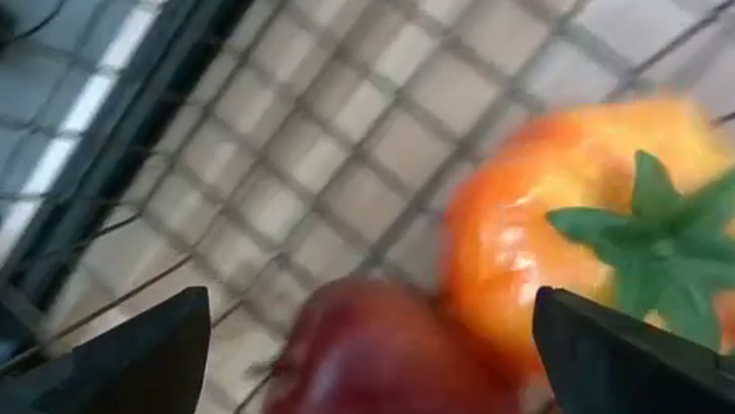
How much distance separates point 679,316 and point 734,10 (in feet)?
0.368

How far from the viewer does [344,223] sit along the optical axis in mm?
201

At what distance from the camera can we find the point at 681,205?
120 mm

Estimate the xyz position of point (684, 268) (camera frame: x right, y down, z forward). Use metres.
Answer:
(0.069, 0.013, 0.118)

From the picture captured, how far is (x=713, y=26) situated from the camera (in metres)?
0.173

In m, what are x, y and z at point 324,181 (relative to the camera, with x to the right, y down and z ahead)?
(-0.017, -0.010, 0.201)

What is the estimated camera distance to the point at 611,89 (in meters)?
0.180

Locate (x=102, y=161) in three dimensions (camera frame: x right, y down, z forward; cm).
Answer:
(-10.5, -1.8, 19.8)

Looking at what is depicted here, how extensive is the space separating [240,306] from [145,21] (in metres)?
0.117

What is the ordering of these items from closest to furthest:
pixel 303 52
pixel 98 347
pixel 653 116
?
pixel 98 347 → pixel 653 116 → pixel 303 52

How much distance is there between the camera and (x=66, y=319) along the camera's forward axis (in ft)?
0.744

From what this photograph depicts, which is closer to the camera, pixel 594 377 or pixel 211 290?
pixel 594 377

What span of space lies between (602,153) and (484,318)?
0.165ft

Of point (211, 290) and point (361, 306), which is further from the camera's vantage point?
point (211, 290)

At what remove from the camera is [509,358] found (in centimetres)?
14.4

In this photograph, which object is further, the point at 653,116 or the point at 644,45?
the point at 644,45

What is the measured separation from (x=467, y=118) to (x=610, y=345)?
119 millimetres

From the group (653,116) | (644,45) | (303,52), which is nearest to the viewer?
(653,116)

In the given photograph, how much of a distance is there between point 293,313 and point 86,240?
95mm

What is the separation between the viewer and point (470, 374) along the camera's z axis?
0.142 metres

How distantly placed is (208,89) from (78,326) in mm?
124

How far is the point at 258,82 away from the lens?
0.203 m

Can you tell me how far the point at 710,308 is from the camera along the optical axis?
0.379ft
